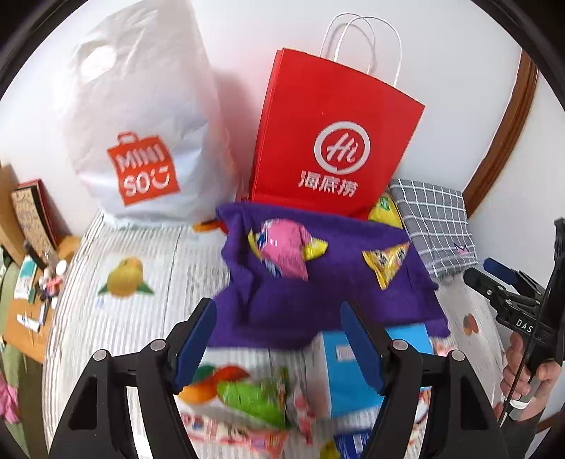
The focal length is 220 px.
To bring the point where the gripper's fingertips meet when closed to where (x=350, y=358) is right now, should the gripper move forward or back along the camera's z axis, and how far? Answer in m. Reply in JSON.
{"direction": "forward", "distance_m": 0.047}

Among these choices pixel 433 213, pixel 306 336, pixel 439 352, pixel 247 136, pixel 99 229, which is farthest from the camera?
pixel 433 213

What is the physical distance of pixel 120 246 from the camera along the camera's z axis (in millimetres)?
262

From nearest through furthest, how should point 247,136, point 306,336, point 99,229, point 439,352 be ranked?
1. point 306,336
2. point 439,352
3. point 99,229
4. point 247,136

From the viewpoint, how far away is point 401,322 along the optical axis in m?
0.28

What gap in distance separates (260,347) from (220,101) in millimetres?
364

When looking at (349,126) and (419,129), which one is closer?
(349,126)

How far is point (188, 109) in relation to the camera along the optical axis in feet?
0.58

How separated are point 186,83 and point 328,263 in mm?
305

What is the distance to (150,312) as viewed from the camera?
0.22 metres

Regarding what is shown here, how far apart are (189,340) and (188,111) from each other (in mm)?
211

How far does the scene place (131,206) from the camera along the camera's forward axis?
245 mm

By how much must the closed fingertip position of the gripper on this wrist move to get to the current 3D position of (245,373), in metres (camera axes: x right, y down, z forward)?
(-0.034, 0.102, 0.071)

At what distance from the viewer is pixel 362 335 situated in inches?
3.21

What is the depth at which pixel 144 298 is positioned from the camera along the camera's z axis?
22.6 cm

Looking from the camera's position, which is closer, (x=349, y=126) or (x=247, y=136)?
(x=349, y=126)

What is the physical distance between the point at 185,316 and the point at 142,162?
0.635 feet

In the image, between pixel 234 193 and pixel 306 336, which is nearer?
pixel 306 336

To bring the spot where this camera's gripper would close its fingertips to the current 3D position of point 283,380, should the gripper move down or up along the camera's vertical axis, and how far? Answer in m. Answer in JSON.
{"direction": "down", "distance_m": 0.110}

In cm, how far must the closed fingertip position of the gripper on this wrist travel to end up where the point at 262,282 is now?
15.1

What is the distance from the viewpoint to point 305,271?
0.24m

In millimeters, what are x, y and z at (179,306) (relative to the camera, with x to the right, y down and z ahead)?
(-118, 73, 233)

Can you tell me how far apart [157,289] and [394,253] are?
0.35 meters

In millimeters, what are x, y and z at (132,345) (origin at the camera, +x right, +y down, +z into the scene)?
(-164, 112, 184)

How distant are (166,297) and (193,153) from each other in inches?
6.86

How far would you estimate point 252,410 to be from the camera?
145 millimetres

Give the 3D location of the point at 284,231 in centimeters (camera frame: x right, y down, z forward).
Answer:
(0.7, -1.7, 26.6)
